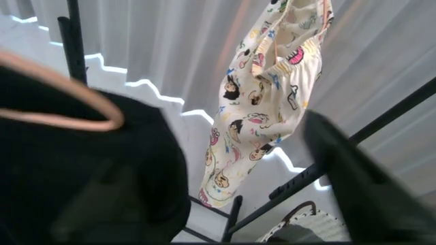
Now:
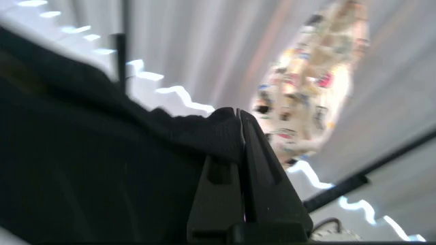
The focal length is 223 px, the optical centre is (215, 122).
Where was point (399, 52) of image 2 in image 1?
[362, 35]
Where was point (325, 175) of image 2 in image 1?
[299, 159]
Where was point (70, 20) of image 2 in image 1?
[16, 11]
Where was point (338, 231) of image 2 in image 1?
[314, 213]
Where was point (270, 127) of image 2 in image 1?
[241, 113]
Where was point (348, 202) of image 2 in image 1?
[322, 185]
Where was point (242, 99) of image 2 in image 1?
[213, 89]
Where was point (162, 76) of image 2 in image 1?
[126, 70]
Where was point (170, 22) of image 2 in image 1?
[131, 11]
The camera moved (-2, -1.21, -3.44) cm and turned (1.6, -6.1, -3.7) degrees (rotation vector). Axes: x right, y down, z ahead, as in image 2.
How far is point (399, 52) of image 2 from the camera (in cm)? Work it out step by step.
In image 1: (362, 35)
Lens distortion: small
Without the rotation = (362, 35) rotated by (-1.6, 6.1, 3.7) degrees = (403, 46)
Disparity in y = 46 - 52 = -6 px, too small to triangulate
Estimated depth ≈ 79.6 cm
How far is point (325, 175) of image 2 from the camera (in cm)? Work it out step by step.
In image 1: (299, 159)
Lens distortion: small
Without the rotation = (299, 159) rotated by (-1.6, 6.1, 3.7) degrees = (325, 174)
Disparity in y = 174 - 175 = -1 px, too small to triangulate
Estimated depth ≈ 133.5 cm
